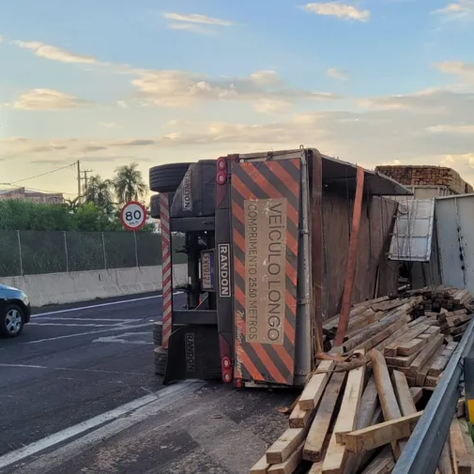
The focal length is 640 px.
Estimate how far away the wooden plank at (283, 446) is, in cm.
400.4
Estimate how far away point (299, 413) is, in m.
4.488
